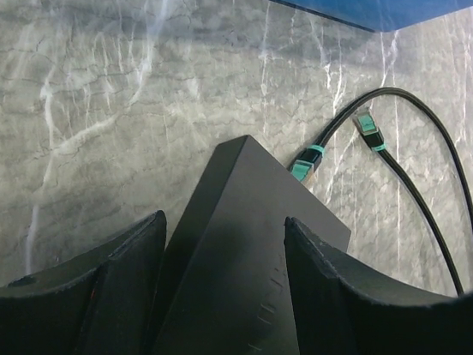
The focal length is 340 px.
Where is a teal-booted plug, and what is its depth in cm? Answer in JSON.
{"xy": [364, 123], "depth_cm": 28.0}
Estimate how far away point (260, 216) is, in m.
0.162
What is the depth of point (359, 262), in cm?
9.4
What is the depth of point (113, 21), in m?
0.151
